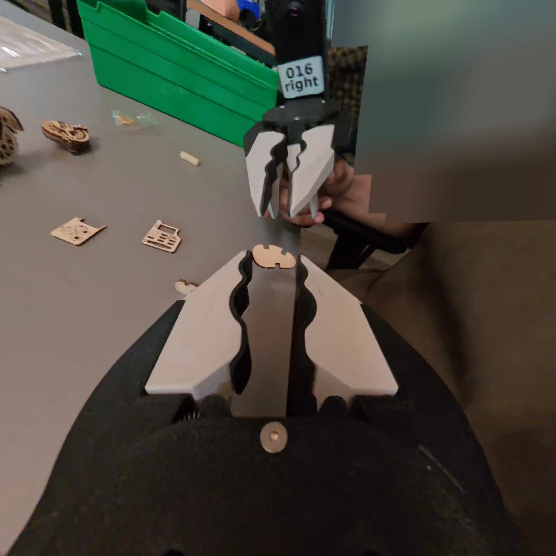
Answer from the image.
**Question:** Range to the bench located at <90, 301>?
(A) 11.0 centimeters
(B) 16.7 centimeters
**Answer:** (B) 16.7 centimeters

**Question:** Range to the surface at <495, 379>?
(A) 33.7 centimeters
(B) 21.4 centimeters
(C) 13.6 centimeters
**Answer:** (C) 13.6 centimeters

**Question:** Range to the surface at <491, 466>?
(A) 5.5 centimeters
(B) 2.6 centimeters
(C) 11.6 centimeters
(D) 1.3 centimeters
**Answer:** (C) 11.6 centimeters

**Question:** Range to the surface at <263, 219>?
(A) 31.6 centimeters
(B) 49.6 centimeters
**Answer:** (A) 31.6 centimeters

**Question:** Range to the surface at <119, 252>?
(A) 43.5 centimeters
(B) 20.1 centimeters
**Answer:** (B) 20.1 centimeters

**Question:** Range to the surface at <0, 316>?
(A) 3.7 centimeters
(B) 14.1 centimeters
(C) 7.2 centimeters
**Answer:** (B) 14.1 centimeters

